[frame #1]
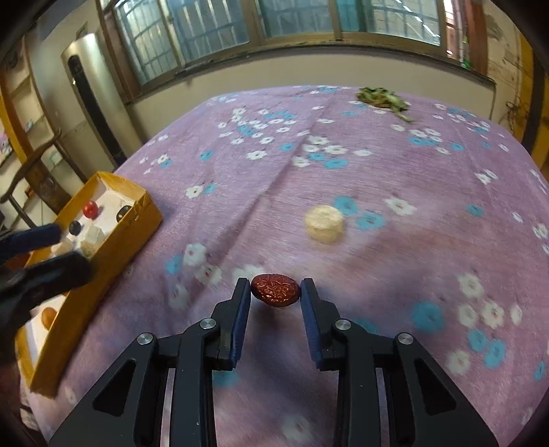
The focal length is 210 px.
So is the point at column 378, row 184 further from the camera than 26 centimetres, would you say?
No
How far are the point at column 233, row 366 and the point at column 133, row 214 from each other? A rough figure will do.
18 centimetres
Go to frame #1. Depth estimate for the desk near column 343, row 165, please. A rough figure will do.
21 centimetres
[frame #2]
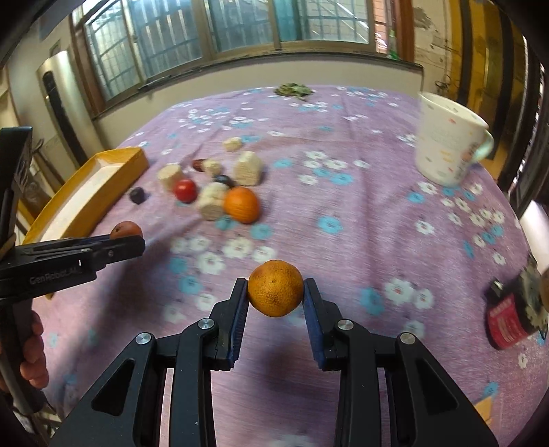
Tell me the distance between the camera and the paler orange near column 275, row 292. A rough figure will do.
10 centimetres
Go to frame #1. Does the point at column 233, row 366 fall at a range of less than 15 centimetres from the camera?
Yes
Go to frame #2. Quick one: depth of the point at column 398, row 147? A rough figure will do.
27 centimetres
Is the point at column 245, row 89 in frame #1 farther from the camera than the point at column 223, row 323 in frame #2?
Yes
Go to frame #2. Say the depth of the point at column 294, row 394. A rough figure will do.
10 centimetres
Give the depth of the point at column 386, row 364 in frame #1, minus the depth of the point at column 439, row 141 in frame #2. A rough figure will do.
-11 centimetres
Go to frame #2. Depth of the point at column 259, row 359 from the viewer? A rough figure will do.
12 centimetres
